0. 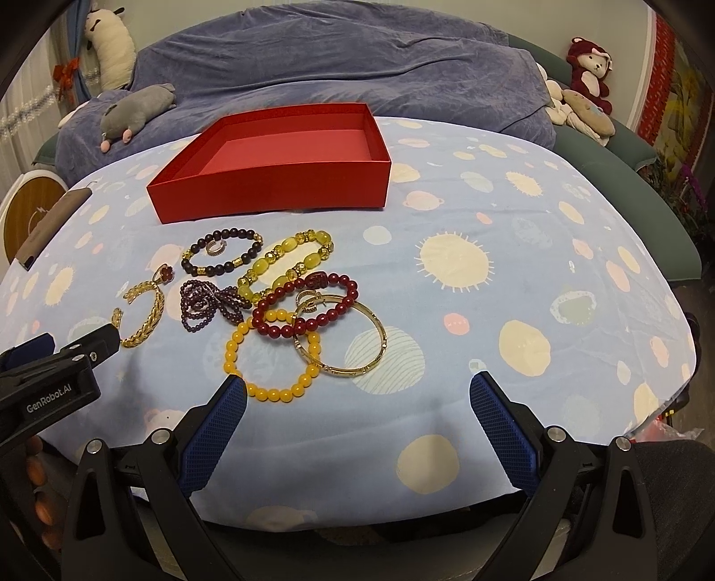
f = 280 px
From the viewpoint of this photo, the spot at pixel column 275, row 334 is 15.7 centimetres away.
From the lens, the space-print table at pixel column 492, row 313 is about 18.9 centimetres away.
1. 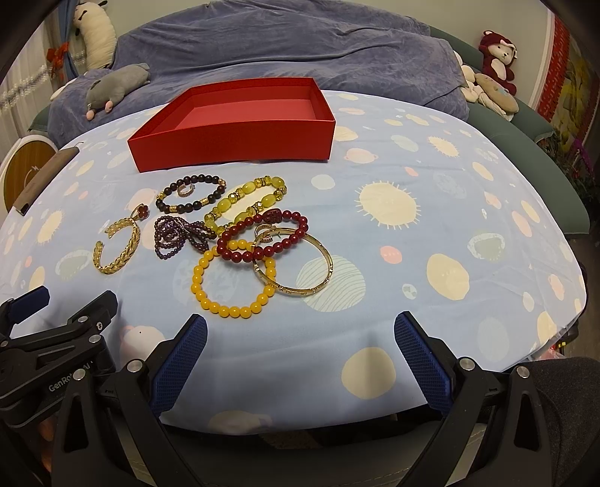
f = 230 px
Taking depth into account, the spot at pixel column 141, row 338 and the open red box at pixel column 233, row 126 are 20.6 centimetres apart.
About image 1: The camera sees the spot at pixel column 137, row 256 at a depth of 16.3 centimetres.
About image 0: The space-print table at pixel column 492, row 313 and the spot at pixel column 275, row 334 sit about 15.2 centimetres from each other.
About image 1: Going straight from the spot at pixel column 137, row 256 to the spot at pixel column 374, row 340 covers 19.7 centimetres.
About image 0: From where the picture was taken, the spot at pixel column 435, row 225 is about 24.5 centimetres away.
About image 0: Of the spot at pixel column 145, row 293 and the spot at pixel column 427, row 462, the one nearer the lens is the spot at pixel column 427, row 462.
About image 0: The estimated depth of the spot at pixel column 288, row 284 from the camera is 18.7 centimetres.
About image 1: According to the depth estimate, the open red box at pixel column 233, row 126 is 20.3 centimetres from the camera.
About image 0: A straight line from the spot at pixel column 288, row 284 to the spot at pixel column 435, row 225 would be 14.5 centimetres long.
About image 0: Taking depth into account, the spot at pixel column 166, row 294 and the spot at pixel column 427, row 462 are 22.0 centimetres apart.
